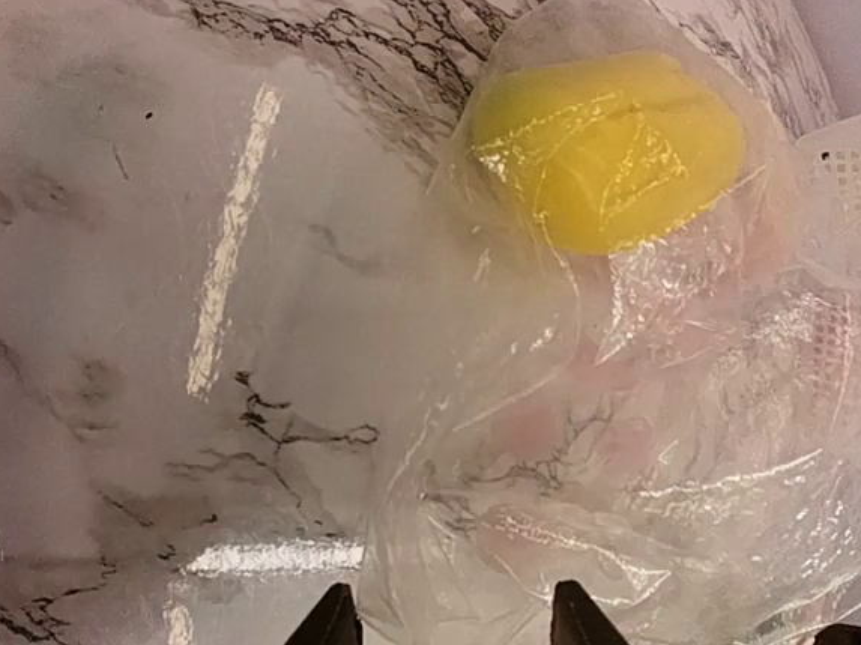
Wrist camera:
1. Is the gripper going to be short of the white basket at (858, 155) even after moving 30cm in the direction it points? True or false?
False.
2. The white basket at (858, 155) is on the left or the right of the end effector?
Right.
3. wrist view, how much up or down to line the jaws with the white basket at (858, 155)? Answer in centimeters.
10cm up.
